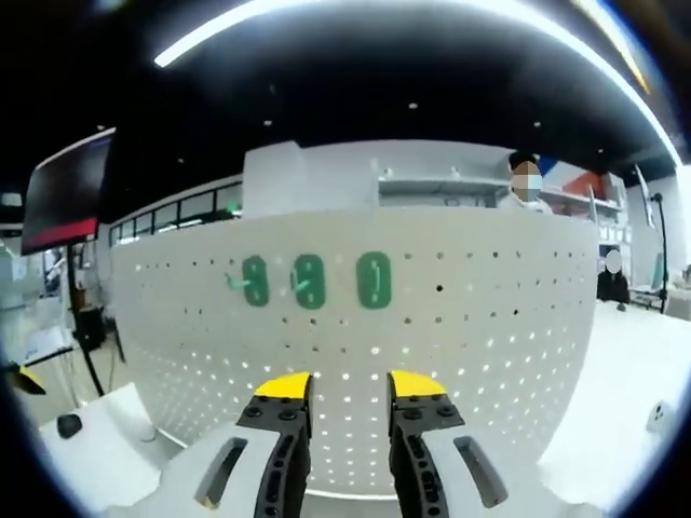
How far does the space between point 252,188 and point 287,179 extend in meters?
0.498

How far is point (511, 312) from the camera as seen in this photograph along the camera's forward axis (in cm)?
16.4

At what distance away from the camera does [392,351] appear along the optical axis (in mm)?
179

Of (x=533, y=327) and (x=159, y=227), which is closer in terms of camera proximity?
(x=533, y=327)

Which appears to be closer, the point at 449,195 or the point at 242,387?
the point at 242,387

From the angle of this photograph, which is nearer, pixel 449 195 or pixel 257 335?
pixel 257 335

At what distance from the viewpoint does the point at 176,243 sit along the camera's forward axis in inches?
7.91

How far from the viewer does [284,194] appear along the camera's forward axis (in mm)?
2681

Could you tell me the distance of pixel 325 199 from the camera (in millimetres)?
2724

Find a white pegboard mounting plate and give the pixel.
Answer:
(509, 313)

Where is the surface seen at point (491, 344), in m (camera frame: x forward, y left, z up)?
(0.168, -0.127, -0.070)

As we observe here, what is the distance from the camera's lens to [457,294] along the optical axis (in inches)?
6.68

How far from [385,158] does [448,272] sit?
2.810 meters

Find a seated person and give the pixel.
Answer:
(526,195)

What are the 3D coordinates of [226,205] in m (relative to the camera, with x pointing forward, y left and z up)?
(3.450, 2.137, 1.063)

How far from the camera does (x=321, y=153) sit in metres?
2.701

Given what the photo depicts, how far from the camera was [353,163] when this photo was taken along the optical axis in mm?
2658

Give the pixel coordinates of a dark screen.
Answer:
(64,189)

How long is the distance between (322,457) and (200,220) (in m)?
4.455

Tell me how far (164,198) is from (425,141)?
5.038 m
